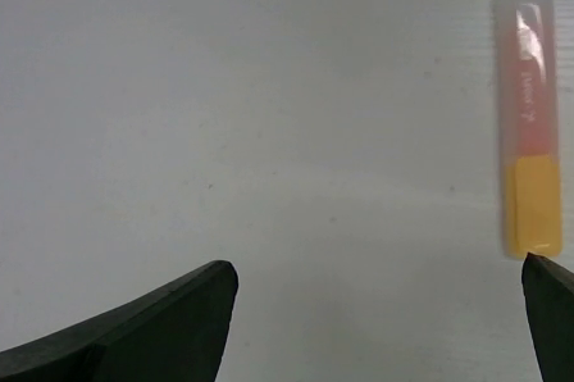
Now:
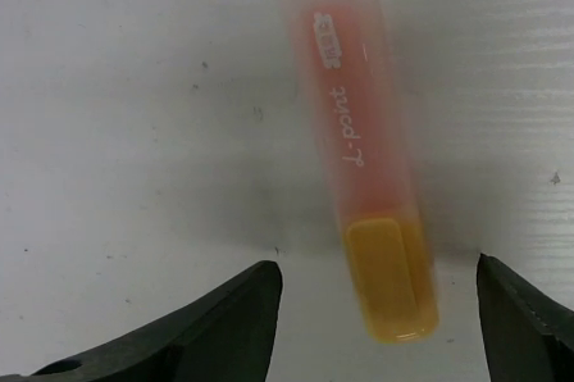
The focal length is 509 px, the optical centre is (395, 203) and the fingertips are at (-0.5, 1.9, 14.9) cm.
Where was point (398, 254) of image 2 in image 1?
[548, 183]
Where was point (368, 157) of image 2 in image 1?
[536, 116]
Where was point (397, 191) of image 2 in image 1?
[551, 143]
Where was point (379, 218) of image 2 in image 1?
[538, 157]
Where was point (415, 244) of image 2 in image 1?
[556, 182]
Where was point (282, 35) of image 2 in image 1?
[491, 45]
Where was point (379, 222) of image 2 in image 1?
[538, 159]
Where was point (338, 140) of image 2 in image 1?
[520, 103]
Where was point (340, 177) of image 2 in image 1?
[515, 129]
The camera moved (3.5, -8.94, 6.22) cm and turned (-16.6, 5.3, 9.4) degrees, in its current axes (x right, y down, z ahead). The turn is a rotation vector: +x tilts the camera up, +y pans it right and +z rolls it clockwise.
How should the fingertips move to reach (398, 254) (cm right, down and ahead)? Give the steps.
Match in image 1: (548, 183)
Lens distortion: small
Without the rotation = (548, 183) rotated by (16.6, -5.3, -9.4) degrees = (488, 10)
Parallax in y = 10 - 254 = -244 px
Pixels from centre = 10 - 203 = -193 px
Depth = (focal length * move down - pixels from centre * move ahead) / parallax = (509 * (-8.94) - (-193) * 6.22) / (-244) = (-4550.46 - (-1200.46)) / (-244) = -3350 / (-244) = 13.7 cm
Right of the camera = (x - centre x) * depth / focal length = (398 - 395) * 13.7 / 509 = 0.1 cm
Down from the camera = (y - centre y) * depth / focal length = (254 - 203) * 13.7 / 509 = 1.4 cm
From the fingertips = (right, down, depth) - fingertips = (0.1, 1.4, 13.7) - (-0.5, 1.9, 14.9) = (0.6, -0.5, -1.2) cm
Is that point where the fingertips would close? maybe
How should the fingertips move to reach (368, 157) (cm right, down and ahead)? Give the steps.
Match in image 1: (536, 116)
Lens distortion: small
Without the rotation = (536, 116) rotated by (16.6, -5.3, -9.4) degrees = (468, -65)
Parallax in y = -65 - 157 = -222 px
Pixels from centre = -65 - 203 = -268 px
Depth = (focal length * move down - pixels from centre * move ahead) / parallax = (509 * (-8.94) - (-268) * 6.22) / (-222) = (-4550.46 - (-1666.96)) / (-222) = -2883.5 / (-222) = 13.0 cm
Right of the camera = (x - centre x) * depth / focal length = (368 - 395) * 13.0 / 509 = -0.7 cm
Down from the camera = (y - centre y) * depth / focal length = (157 - 203) * 13.0 / 509 = -1.2 cm
From the fingertips = (right, down, depth) - fingertips = (-0.7, -1.2, 13.0) - (-0.5, 1.9, 14.9) = (-0.2, -3.1, -1.9) cm
Is that point where the fingertips would close? no
